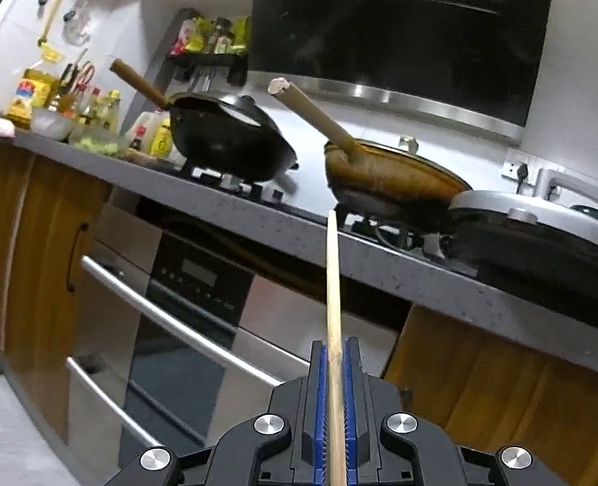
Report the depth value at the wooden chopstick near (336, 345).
Around 4.8 inches
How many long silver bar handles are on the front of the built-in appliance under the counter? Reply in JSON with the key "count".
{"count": 2}
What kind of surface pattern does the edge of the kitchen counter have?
The counter edge is grey with small dark speckles.
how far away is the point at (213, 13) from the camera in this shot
Around 51.5 inches
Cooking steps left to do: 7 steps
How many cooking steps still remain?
7 steps
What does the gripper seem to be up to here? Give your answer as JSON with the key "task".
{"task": "holding a thin wooden stick, possibly for cooking, in front of a stove"}
